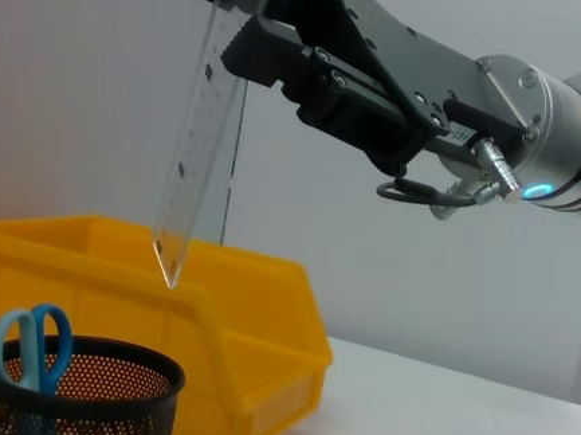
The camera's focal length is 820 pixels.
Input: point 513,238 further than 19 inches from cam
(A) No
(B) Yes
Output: (B)
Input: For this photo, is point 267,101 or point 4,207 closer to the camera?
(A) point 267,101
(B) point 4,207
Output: (B)
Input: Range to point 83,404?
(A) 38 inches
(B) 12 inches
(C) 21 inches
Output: (B)
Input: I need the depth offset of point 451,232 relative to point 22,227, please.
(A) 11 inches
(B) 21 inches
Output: (A)
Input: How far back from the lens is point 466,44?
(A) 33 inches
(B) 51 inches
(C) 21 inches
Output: (A)
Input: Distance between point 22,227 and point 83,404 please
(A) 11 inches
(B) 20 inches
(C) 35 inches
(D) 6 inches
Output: (A)
